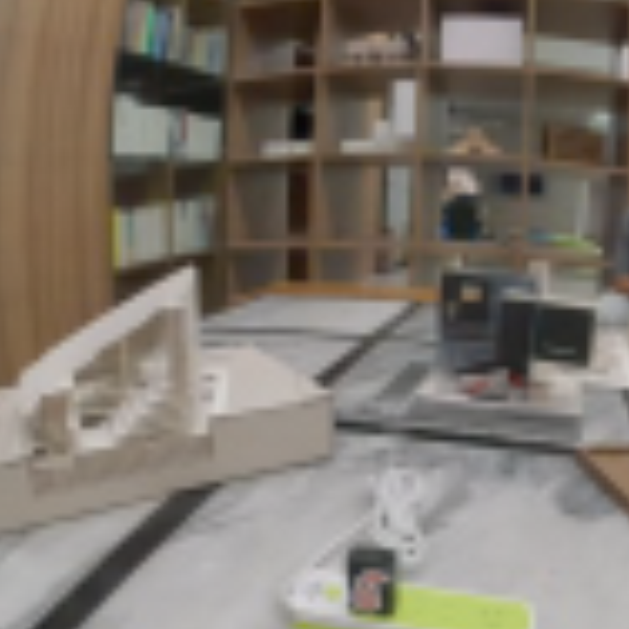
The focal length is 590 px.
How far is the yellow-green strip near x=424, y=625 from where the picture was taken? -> 38.9 centimeters
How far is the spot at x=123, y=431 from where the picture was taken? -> 65.6 centimeters
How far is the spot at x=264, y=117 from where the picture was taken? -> 370.2 centimeters
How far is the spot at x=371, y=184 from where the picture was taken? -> 364.3 centimeters
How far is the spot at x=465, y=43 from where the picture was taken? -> 290.7 centimeters
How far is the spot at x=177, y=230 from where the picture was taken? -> 298.9 centimeters
